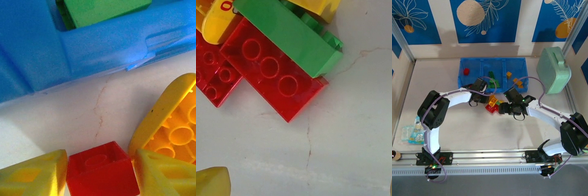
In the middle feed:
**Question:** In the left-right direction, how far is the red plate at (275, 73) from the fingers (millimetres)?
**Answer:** It's 21 mm to the left.

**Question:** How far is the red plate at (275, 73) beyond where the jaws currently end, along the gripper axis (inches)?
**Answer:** Around 2.5 in forward.

